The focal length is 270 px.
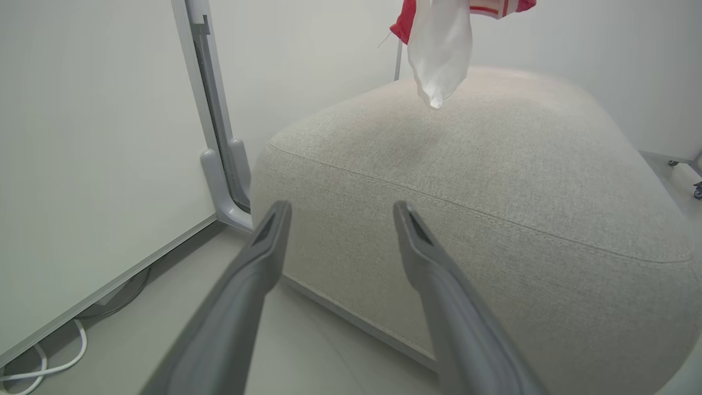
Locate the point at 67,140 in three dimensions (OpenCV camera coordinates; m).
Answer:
(-0.425, -0.075, 0.381)

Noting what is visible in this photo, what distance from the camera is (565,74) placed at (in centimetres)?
94.9

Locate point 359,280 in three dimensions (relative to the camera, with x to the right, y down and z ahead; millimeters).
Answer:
(13, 121, 357)

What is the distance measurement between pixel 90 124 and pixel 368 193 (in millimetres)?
449

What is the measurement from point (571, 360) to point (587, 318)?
0.172ft

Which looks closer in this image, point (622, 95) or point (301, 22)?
point (301, 22)

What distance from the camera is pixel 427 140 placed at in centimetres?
34.5

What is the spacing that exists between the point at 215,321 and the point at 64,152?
1.708 feet

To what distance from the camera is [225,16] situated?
1.790 ft

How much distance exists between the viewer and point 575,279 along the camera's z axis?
0.23 metres

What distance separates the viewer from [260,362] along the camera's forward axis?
452 mm

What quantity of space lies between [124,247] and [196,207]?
0.16 m

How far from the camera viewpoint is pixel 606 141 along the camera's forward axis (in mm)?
353

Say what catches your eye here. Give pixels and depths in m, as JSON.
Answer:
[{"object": "seat", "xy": [494, 180], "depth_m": 0.281}]

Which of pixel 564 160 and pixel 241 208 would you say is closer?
pixel 564 160

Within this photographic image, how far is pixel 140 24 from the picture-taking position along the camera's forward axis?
423 millimetres

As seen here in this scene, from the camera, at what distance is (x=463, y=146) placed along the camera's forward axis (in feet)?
1.08

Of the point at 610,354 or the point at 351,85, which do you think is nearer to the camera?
the point at 610,354
